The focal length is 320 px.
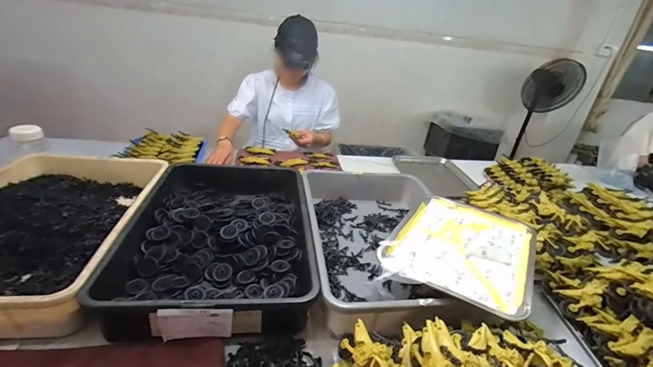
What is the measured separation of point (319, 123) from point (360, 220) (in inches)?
27.56

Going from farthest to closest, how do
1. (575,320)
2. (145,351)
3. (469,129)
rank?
(469,129), (575,320), (145,351)

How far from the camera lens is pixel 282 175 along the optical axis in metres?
0.96

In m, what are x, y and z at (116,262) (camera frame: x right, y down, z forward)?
(-0.363, 0.137, 0.559)

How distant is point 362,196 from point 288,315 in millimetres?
509

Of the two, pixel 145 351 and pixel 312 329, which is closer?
pixel 145 351

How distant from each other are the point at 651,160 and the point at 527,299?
147.7 cm

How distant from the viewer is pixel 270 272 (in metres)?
0.65

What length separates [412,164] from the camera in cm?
136.8

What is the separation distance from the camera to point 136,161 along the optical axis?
89.7 cm

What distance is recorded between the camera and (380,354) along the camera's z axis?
1.400ft

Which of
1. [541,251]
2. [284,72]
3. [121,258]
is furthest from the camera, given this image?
[284,72]

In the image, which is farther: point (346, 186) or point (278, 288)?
point (346, 186)

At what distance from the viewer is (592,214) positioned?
3.105 feet

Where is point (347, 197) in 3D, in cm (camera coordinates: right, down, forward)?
(6.6, 4.3, 100.3)

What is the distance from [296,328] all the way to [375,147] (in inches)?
54.15

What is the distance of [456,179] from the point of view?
53.47 inches

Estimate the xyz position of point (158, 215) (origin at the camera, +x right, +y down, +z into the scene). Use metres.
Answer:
(-0.377, 0.072, 0.722)

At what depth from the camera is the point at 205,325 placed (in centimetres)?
50.0

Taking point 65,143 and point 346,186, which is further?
point 65,143

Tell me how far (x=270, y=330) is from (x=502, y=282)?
0.42 metres

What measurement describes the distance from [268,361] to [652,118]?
2078mm

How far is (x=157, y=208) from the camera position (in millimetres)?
734
